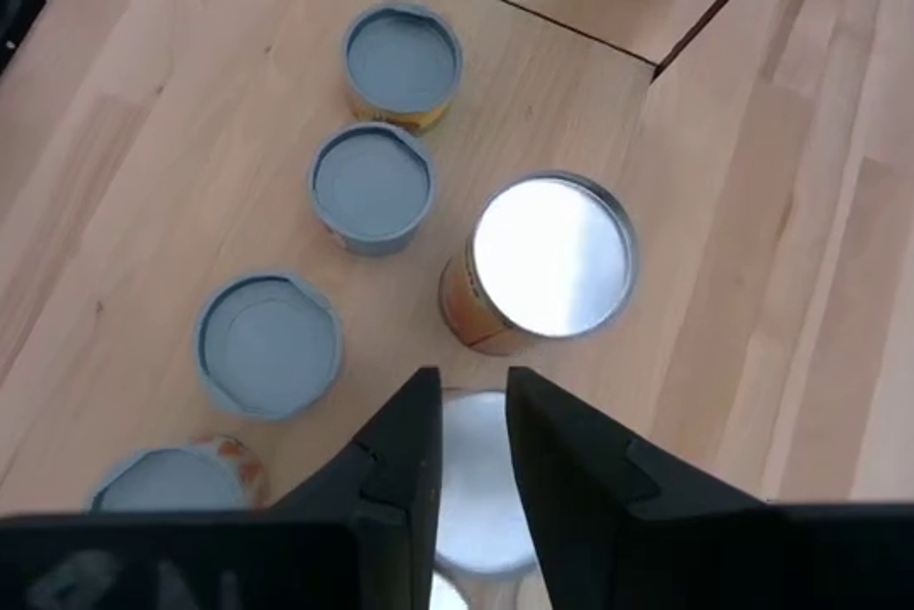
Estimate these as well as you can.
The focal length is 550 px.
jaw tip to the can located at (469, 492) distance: 10 cm.
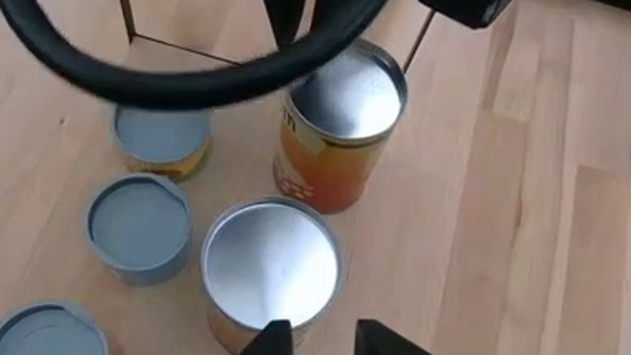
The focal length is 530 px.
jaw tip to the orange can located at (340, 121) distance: 20 cm.
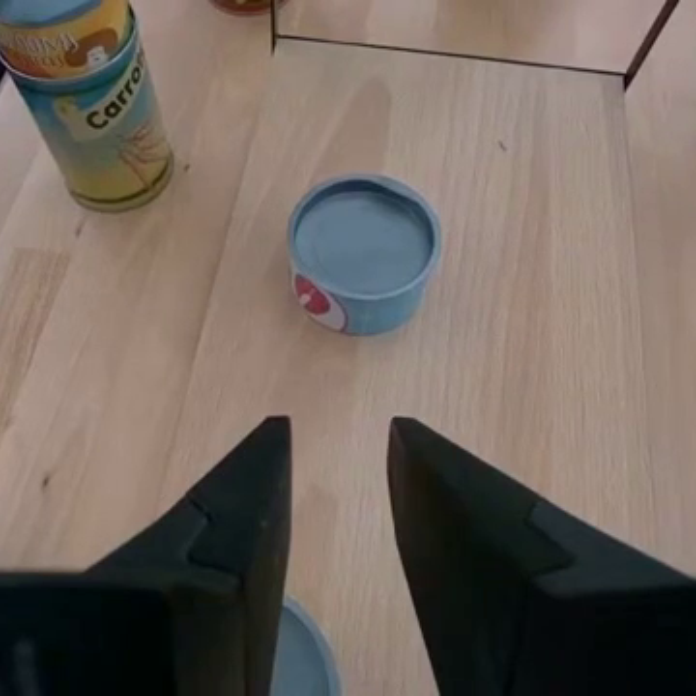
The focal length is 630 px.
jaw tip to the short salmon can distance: 17 cm.
